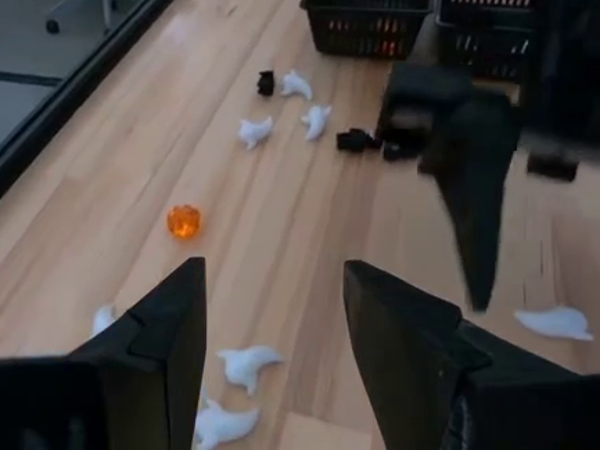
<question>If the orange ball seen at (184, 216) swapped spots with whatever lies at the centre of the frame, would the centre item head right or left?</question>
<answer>left</answer>
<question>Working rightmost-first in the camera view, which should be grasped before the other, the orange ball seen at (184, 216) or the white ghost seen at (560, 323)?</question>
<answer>the white ghost</answer>
